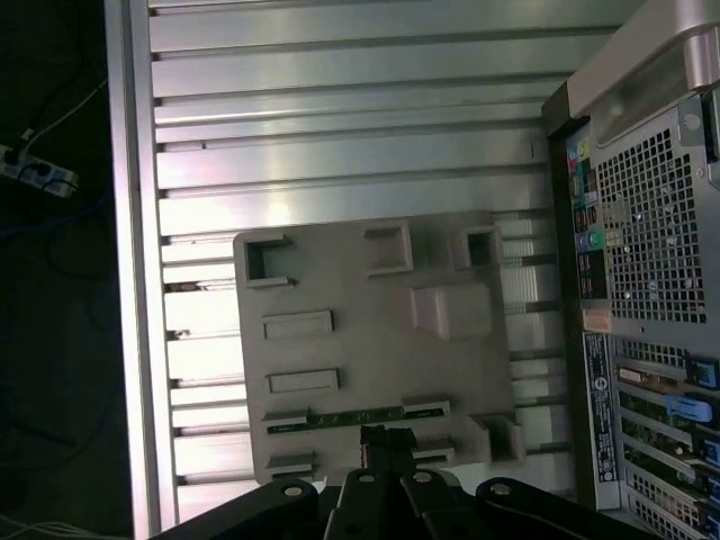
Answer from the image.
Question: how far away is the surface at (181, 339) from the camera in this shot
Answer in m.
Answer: 0.371

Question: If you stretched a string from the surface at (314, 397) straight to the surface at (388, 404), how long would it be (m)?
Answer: 0.060

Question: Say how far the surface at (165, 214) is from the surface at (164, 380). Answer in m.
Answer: 0.138

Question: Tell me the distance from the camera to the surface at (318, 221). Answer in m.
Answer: 0.374

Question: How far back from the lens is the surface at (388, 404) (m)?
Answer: 0.361

